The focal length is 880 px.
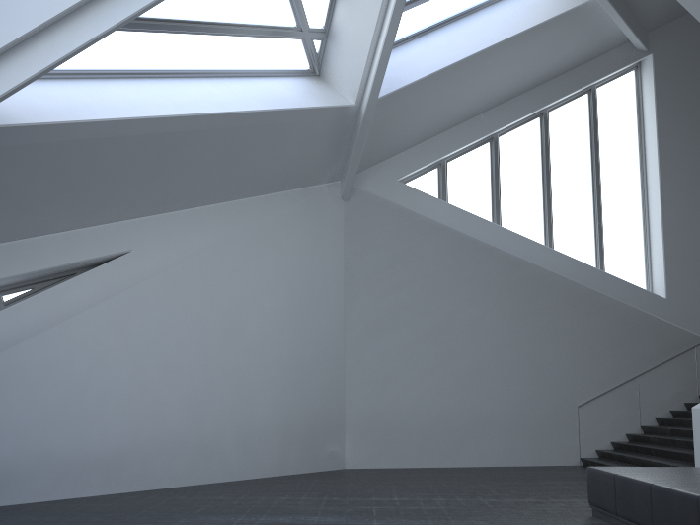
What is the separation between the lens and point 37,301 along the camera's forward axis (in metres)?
11.8

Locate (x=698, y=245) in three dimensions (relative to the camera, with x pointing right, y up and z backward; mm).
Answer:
(8086, 396, -20742)

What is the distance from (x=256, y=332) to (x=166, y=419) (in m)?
2.71

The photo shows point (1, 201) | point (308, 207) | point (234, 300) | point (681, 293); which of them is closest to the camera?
point (1, 201)

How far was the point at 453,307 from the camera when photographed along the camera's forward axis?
18.9 m

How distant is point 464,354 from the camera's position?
18.8 metres

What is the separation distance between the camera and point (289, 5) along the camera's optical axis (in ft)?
49.3

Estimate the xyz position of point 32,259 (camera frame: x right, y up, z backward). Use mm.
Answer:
(-4414, 49, -11979)

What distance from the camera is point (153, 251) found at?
1379cm

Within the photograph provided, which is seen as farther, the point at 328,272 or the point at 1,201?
the point at 328,272

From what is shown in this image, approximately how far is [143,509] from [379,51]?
29.6ft

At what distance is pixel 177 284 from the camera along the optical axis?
46.1 feet

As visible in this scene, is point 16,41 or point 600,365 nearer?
point 16,41

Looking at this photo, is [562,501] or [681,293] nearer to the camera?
[562,501]

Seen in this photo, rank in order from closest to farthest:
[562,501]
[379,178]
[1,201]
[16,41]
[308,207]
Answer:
[16,41], [1,201], [562,501], [308,207], [379,178]

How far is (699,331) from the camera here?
20388mm

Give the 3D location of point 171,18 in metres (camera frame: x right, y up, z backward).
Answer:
(-2.65, 3.63, -12.97)

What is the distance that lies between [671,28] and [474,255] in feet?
25.4

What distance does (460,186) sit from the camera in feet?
65.8

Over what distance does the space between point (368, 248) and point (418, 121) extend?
2855 mm

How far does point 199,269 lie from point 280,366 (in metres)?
2.75

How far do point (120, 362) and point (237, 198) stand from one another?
4143 millimetres

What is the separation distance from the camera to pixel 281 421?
52.7 ft
